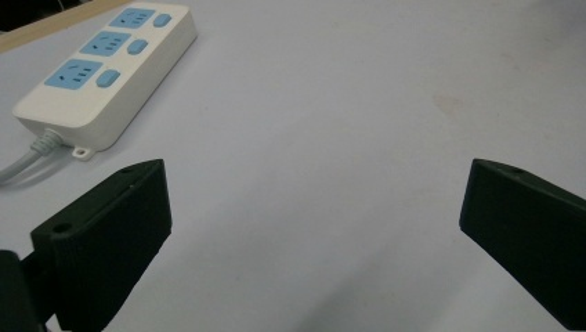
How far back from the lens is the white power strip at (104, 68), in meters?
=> around 0.239 meters
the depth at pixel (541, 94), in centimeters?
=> around 23.1 centimeters
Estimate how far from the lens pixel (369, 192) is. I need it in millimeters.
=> around 192 millimeters
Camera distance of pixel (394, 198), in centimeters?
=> around 18.9 centimeters
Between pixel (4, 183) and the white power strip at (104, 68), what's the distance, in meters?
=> around 0.110 meters
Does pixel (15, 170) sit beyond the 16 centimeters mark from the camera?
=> yep
